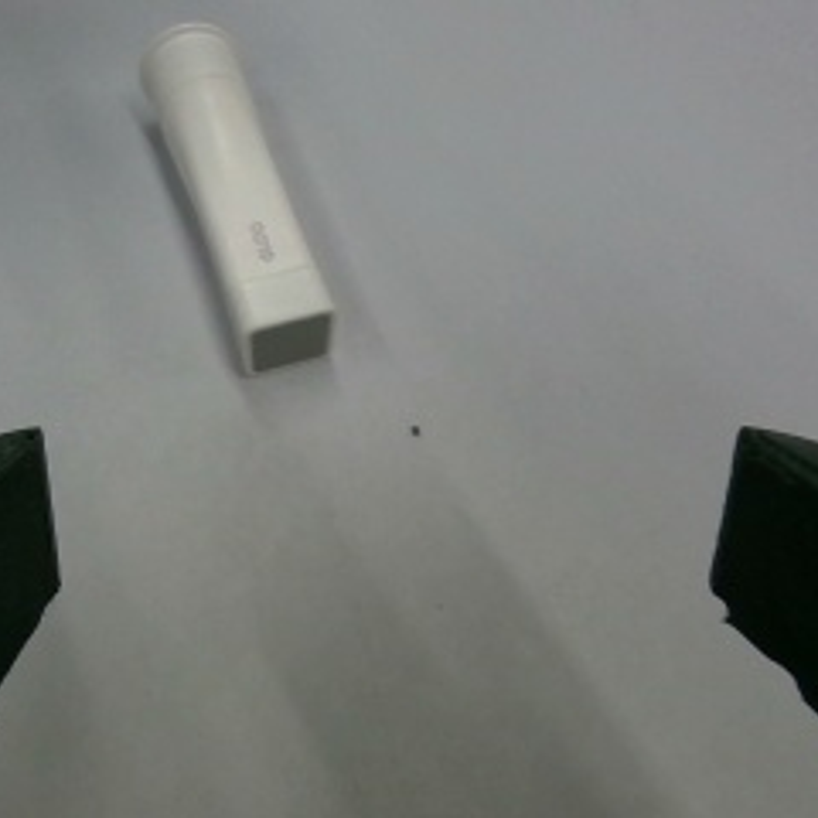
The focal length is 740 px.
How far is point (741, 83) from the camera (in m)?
0.220
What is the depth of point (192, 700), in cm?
13.2
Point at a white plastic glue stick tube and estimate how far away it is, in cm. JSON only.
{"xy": [277, 298], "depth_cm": 15.0}
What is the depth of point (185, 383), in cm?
16.4
